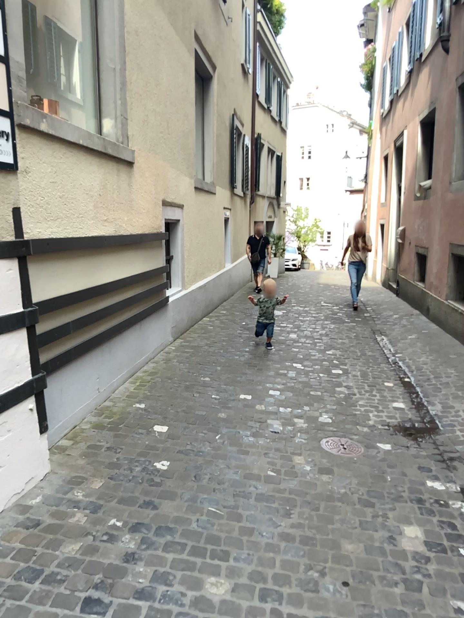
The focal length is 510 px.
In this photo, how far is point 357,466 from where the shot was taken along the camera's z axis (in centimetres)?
314

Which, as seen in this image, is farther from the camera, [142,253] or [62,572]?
[142,253]

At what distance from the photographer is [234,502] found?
8.58 feet

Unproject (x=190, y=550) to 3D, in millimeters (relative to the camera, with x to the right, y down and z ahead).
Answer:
(-171, 1058, 2184)

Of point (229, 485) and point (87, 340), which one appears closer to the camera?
point (229, 485)

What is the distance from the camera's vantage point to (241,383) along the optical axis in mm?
4660

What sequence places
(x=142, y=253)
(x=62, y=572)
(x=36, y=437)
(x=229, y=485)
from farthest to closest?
(x=142, y=253) → (x=229, y=485) → (x=36, y=437) → (x=62, y=572)

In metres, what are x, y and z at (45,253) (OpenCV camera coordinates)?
(-1.10, -0.29, 3.05)

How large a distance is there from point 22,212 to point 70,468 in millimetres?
1413

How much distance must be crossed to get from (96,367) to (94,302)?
480 mm

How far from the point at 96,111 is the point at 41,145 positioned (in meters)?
1.60

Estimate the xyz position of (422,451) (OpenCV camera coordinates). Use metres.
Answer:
(1.28, 1.00, 3.43)

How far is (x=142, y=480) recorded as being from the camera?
2.75 m

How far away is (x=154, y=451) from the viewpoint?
312 centimetres

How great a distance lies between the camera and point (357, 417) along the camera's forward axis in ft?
13.0

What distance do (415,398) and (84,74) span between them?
4.00m

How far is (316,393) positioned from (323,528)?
2.09 meters

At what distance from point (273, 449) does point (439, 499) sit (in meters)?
1.01

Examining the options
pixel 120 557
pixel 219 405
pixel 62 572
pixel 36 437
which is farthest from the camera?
pixel 219 405

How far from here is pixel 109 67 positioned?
435 centimetres

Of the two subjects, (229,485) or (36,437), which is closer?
(36,437)

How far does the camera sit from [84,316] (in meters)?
3.60

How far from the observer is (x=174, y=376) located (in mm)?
4734
